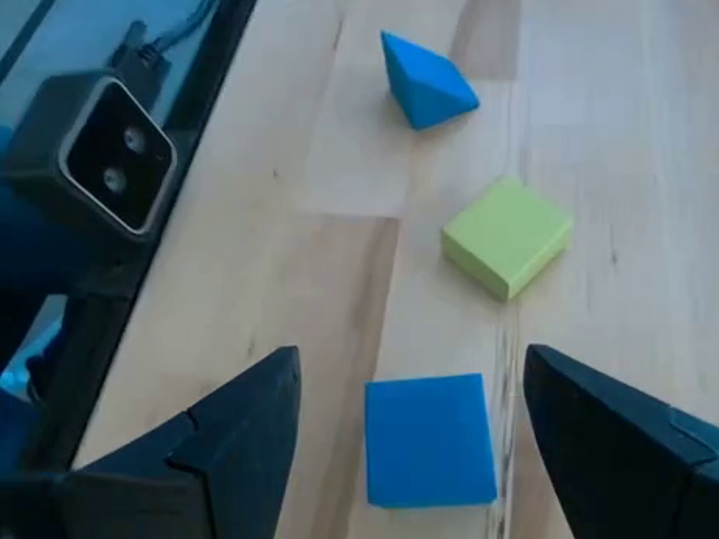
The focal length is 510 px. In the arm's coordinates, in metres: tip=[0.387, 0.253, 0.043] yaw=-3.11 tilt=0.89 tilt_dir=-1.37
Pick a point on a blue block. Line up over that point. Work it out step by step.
Blue block: pixel (430, 460)
Going straight down, the gripper lands at: (429, 399)
Error right in the image ≈ -0.001 m
Error up in the image ≈ -0.016 m
Image right, in the arm's axes = (cos(yaw), sin(yaw)) = (cos(-3.11), sin(-3.11)) = (-1.000, -0.032)
Image up, in the arm's axes = (-sin(yaw), cos(yaw)) = (0.032, -1.000)
Move = error right × image right + error up × image up = -0.001 × (-1.000, -0.032) + (-0.016) × (0.032, -1.000) = (0.000, 0.016) m
Target = tip + move = (0.387, 0.253) + (0.000, 0.016) = (0.387, 0.269) m
Distance to move = √(0.000² + 0.016²) = 0.016 m
Already lined up (within 0.02 m)? 0.016 < 0.02, so yes
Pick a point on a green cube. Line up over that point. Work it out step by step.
Green cube: pixel (507, 235)
Going straight down, the gripper lands at: (429, 399)
Error right in the image ≈ 0.027 m
Error up in the image ≈ 0.054 m
Image right, in the arm's axes = (cos(yaw), sin(yaw)) = (cos(-3.11), sin(-3.11)) = (-1.000, -0.032)
Image up, in the arm's axes = (-sin(yaw), cos(yaw)) = (0.032, -1.000)
Move = error right × image right + error up × image up = 0.027 × (-1.000, -0.032) + 0.054 × (0.032, -1.000) = (-0.025, -0.055) m
Target = tip + move = (0.387, 0.253) + (-0.025, -0.055) = (0.362, 0.198) m
Distance to move = √((-0.025)² + (-0.055)²) = 0.060 m
Already lined up (within 0.02 m)? 0.060 ≥ 0.02, so no
